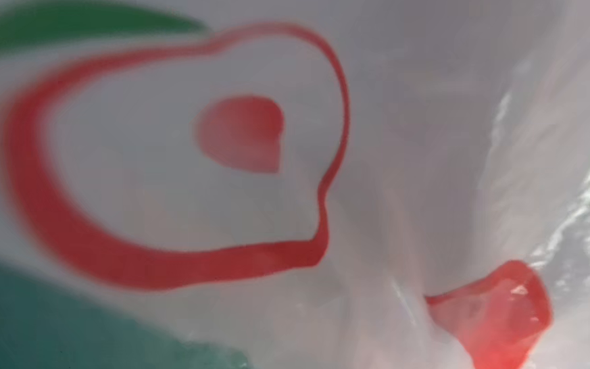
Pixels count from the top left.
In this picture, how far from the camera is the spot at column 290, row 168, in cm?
~14.2 centimeters.
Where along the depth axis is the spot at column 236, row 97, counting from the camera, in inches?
~5.3 inches.
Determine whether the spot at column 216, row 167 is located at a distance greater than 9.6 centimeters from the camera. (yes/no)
Yes.
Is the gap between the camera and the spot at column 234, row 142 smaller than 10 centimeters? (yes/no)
No.
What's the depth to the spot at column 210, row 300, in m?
~0.151 meters.
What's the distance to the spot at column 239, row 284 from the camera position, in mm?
~150 millimeters.
